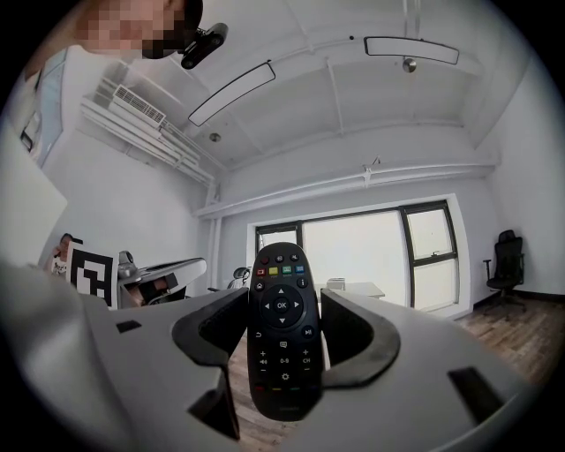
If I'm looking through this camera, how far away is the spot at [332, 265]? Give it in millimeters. 2009 mm
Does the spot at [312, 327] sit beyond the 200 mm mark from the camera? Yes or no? no
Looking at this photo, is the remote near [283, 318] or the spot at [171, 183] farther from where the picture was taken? the spot at [171, 183]
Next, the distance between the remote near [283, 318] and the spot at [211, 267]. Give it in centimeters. 272.9 cm
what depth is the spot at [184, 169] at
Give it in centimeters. 199.1 cm
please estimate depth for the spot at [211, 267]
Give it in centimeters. 231.7 cm
